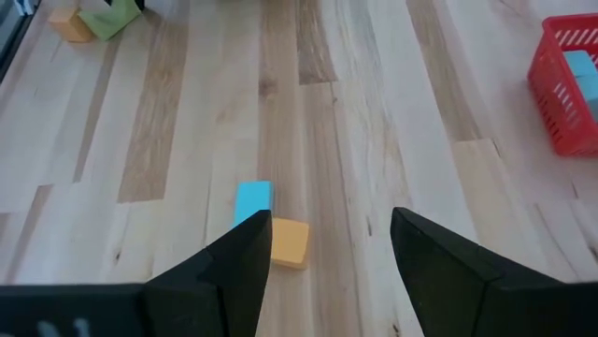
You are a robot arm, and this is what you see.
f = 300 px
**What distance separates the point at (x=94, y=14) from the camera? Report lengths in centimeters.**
35.6

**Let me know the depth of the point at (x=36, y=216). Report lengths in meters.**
0.280

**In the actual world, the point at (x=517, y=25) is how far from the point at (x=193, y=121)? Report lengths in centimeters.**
35.6

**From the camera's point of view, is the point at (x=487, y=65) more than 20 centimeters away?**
Yes.

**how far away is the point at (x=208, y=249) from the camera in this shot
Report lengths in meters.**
0.072

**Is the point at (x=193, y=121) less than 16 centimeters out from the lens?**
No.

